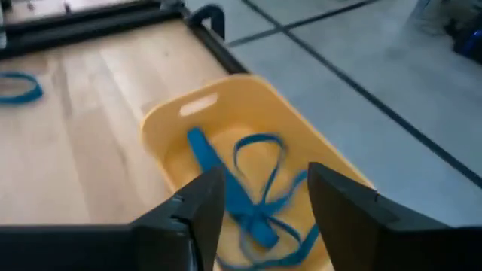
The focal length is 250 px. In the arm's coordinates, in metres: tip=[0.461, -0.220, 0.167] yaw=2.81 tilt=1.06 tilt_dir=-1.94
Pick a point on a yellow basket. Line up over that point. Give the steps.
Yellow basket: at (248, 143)
Spot straight below the gripper: (241, 262)
Error right in the image ≈ 0.010 m
Error up in the image ≈ 0.134 m
Image right, in the arm's axes = (cos(yaw), sin(yaw)) = (cos(2.81), sin(2.81)) = (-0.946, 0.326)
Image up, in the arm's axes = (-sin(yaw), cos(yaw)) = (-0.326, -0.946)
Move = error right × image right + error up × image up = 0.010 × (-0.946, 0.326) + 0.134 × (-0.326, -0.946) = (-0.053, -0.124) m
Goal = tip + move = (0.461, -0.220) + (-0.053, -0.124) = (0.408, -0.344) m
Length of the move = √((-0.053)² + (-0.124)²) = 0.135 m
Lined up to begin with (within 0.02 m)? 0.135 ≥ 0.02, so no
